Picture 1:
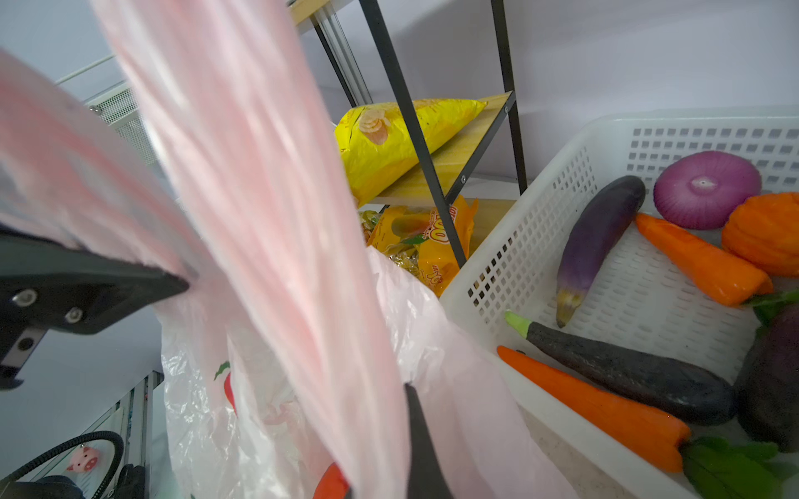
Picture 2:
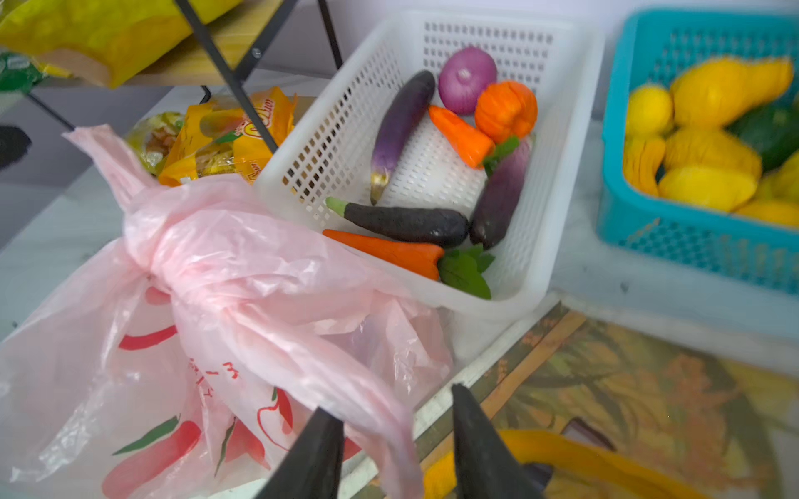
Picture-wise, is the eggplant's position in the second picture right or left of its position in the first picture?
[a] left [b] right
[a]
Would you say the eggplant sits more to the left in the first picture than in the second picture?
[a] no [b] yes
[a]
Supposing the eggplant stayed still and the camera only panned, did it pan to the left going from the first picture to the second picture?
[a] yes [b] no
[b]
